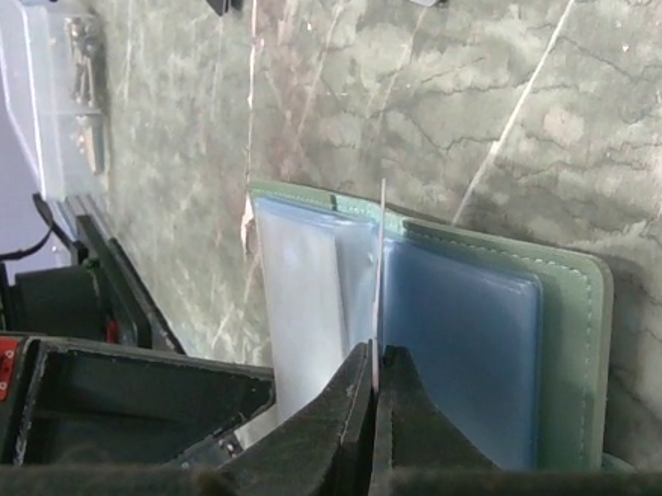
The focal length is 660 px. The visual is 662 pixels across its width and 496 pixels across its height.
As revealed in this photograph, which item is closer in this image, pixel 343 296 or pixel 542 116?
pixel 542 116

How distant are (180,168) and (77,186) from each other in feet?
0.624

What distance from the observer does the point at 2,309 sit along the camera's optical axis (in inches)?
18.93

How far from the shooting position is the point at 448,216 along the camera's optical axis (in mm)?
161

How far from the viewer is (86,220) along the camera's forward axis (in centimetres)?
59.8

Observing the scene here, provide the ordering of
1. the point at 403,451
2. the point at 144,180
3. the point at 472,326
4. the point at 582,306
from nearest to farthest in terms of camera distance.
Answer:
1. the point at 403,451
2. the point at 582,306
3. the point at 472,326
4. the point at 144,180

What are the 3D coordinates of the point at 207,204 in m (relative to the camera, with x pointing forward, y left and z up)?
(0.323, 0.058, 0.021)

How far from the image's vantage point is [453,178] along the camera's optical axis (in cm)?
15.8

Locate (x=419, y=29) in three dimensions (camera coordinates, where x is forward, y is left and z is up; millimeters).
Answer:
(162, -22, 54)

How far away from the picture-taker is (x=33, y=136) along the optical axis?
0.502 meters

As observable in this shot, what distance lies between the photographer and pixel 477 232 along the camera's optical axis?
5.51 inches

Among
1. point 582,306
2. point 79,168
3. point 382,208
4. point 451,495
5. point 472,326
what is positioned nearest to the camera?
point 451,495

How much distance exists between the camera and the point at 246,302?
29.5 centimetres

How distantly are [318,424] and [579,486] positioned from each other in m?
0.067

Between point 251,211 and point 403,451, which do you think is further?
point 251,211

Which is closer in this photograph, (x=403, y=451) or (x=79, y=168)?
(x=403, y=451)

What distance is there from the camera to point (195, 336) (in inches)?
14.76

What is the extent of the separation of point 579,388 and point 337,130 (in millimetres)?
115

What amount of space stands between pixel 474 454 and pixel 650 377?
0.168ft

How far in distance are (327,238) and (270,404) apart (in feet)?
0.272

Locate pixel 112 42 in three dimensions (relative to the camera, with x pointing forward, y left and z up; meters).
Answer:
(0.445, 0.139, 0.132)

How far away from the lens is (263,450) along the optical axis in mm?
87

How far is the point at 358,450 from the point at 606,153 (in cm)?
7.2
